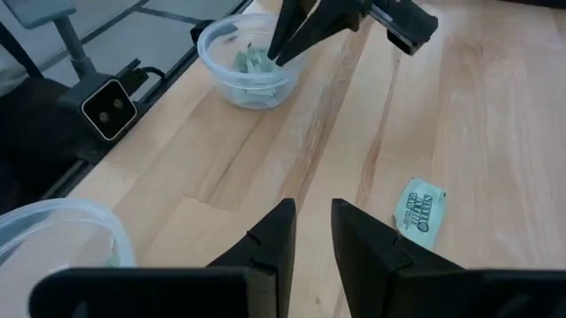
Query: What distance is there between the surface at x=336, y=163 and the surface at x=92, y=178, in centimetres?
Result: 21.1
Query: Depth check: which is nearer the camera, the surface at x=355, y=95 or the surface at x=157, y=247?
Result: surface at x=157, y=247
Query: Which is further into the scene, the surface at x=151, y=47 or the surface at x=148, y=236?
Result: surface at x=151, y=47
Query: Under 14cm from the camera, the surface at x=92, y=178?
Result: No.
Query: What distance separates the surface at x=336, y=163 from the camera, in centimetres?
Result: 25.1
Query: What's the range from the camera to the surface at x=352, y=18, in centimetres?
Result: 22.9
Query: How far apart, point to point, are the surface at x=148, y=236 and the surface at x=157, y=247, in centimetres?
Result: 1.3
